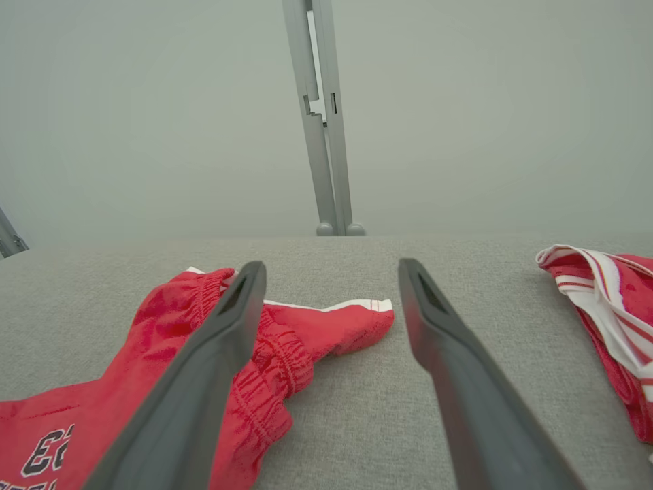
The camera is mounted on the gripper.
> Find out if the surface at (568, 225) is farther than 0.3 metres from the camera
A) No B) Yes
B) Yes
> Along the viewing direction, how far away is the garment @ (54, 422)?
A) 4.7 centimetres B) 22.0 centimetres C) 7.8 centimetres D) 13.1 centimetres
B) 22.0 centimetres
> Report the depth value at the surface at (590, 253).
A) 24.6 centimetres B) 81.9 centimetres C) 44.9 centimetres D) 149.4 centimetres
A) 24.6 centimetres
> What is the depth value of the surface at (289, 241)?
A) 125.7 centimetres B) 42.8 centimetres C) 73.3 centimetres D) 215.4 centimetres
B) 42.8 centimetres
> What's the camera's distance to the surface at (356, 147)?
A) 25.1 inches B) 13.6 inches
A) 25.1 inches
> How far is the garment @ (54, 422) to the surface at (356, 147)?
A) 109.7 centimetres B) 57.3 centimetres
B) 57.3 centimetres
